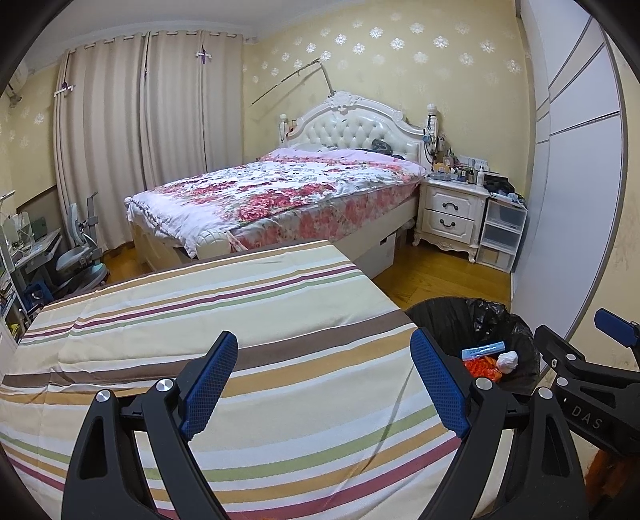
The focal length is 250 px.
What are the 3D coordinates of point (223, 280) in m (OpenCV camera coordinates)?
(-0.168, 0.019, 0.387)

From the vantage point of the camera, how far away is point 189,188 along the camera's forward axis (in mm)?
1185

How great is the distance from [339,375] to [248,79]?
375.8cm

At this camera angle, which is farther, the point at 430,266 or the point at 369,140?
the point at 369,140

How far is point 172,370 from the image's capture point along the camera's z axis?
0.224 meters

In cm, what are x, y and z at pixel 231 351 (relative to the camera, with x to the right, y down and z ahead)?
(-4.0, 3.6, 9.9)

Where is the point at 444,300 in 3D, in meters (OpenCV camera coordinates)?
(0.234, 0.061, 0.433)

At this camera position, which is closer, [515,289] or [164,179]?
[515,289]

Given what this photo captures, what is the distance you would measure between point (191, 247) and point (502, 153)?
7.321ft

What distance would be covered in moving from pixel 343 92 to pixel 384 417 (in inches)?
104.46

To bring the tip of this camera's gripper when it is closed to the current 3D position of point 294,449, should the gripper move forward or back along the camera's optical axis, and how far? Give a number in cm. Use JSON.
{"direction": "forward", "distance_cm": 2.9}

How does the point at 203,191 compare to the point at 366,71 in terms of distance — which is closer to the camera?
the point at 203,191

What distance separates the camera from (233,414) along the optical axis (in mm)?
186

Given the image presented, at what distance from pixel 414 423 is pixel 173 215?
0.877 m

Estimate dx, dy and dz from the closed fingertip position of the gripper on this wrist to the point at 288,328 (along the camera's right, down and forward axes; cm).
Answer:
(-4.2, 3.7, 15.7)

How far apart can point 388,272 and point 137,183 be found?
264.3 cm

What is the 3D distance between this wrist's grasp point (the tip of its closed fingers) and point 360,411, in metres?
0.114

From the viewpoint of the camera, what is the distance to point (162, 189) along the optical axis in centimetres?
136.7

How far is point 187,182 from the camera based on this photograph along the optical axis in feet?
4.896

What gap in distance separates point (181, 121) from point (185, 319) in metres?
2.909

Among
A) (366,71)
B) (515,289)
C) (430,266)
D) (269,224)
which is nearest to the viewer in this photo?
(269,224)

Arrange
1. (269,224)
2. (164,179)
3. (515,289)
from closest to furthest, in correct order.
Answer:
(269,224)
(515,289)
(164,179)

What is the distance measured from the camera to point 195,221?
63.9 centimetres

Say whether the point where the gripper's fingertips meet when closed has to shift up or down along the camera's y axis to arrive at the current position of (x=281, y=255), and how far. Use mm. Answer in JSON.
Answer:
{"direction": "up", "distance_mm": 61}

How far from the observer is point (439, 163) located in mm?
1765

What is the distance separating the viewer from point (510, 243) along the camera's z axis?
56.23 inches

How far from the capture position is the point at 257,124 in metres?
2.911
